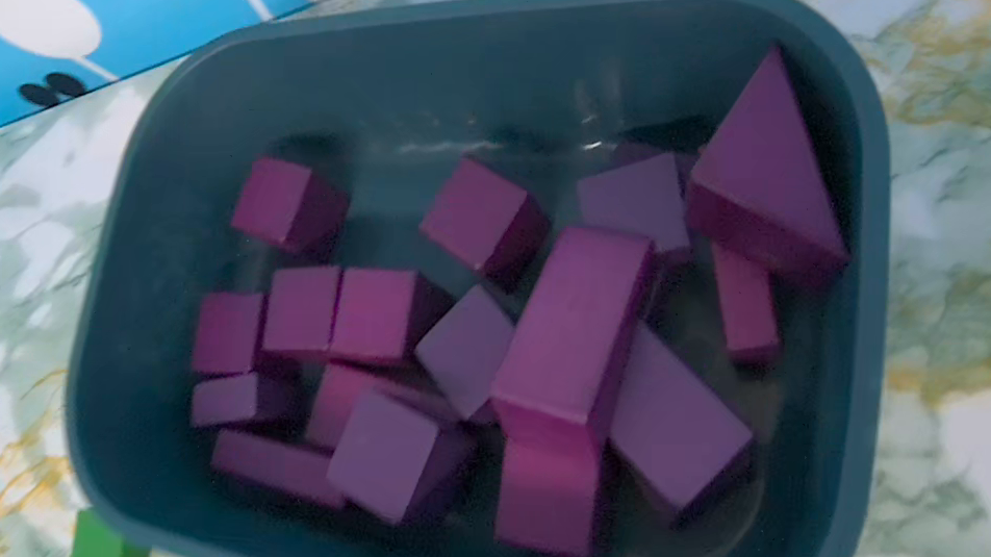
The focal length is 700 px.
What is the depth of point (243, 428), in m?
0.256
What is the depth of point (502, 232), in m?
0.227
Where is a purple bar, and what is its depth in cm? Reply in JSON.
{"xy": [575, 333], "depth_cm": 19.1}
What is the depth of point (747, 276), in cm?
19.6
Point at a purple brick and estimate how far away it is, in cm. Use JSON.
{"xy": [762, 208], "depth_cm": 17.0}
